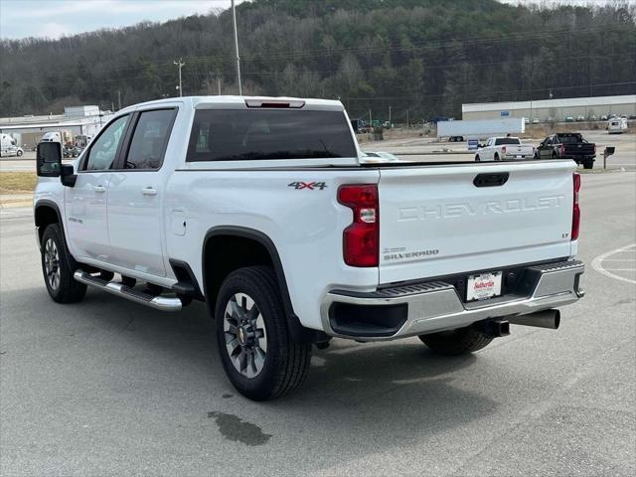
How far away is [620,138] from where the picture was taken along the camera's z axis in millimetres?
79500

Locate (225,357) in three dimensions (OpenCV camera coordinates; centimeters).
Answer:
(-67, 85, 471)

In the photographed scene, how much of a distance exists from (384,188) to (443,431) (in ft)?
5.10

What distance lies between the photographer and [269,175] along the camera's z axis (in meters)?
4.09

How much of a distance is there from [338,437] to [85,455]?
4.79 ft

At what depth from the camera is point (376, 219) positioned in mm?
3594

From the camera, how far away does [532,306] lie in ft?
13.8

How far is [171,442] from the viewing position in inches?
153

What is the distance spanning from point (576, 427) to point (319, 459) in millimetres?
1614

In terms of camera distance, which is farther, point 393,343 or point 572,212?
point 393,343

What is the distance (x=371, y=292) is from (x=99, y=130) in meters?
4.06

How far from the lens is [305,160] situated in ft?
19.1

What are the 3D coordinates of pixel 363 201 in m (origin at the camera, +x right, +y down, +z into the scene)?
(0.25, -0.20, 3.57)

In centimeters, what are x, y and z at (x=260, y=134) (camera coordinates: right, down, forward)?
(-49, -89, 562)

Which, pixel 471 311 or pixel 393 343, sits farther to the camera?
pixel 393 343

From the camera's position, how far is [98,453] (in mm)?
3754

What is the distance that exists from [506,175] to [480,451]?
65.9 inches

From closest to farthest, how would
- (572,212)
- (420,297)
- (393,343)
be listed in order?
1. (420,297)
2. (572,212)
3. (393,343)

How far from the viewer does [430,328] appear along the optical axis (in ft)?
12.3

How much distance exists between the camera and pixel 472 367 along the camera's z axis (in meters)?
5.13

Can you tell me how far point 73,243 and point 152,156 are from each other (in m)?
1.97

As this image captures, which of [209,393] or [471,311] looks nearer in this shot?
[471,311]

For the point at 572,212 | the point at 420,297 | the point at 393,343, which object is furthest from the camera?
the point at 393,343
